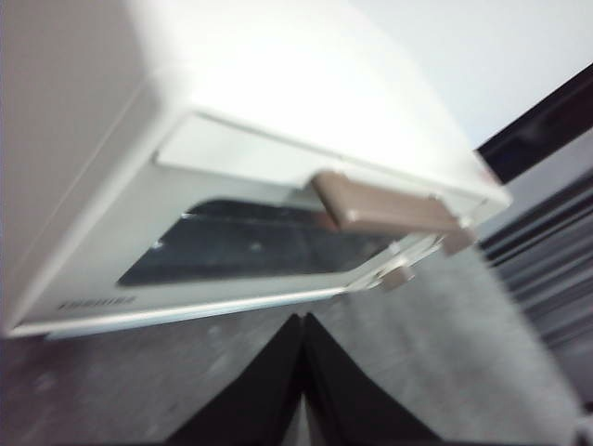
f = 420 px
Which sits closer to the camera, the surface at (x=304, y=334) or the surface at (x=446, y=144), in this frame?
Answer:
The surface at (x=304, y=334), I think.
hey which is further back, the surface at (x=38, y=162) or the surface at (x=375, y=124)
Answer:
The surface at (x=375, y=124), by depth.
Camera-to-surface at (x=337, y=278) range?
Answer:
39.3 cm or so.
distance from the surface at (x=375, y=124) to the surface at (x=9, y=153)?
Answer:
~18.2 cm
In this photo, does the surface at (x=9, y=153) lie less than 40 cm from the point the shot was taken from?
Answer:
yes
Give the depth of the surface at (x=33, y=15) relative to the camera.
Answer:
Maybe 19.0 cm.
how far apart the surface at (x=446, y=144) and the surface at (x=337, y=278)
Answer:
approx 15.3 cm
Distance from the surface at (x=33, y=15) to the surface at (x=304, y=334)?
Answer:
~19.0 cm
